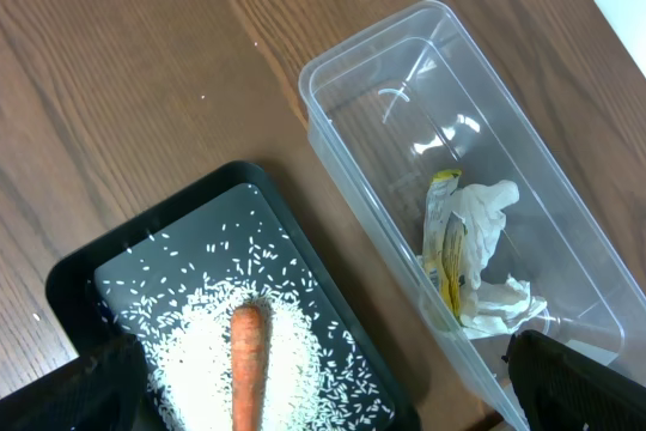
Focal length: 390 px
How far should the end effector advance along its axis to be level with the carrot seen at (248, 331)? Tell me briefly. Roughly 6.6 inches.
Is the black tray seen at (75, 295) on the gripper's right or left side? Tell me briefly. From what I can see, left.
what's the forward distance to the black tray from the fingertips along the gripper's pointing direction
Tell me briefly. About 7.2 inches along the axis.
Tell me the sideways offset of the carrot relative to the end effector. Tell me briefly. Maybe 2.4 inches left.
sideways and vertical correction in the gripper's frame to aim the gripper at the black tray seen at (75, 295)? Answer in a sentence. It's 7.9 inches left and 4.9 inches down in the gripper's frame.
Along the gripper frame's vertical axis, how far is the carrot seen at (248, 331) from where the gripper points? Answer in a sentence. The gripper's vertical error to the carrot seen at (248, 331), expressed in its own frame, is 5.8 inches down.
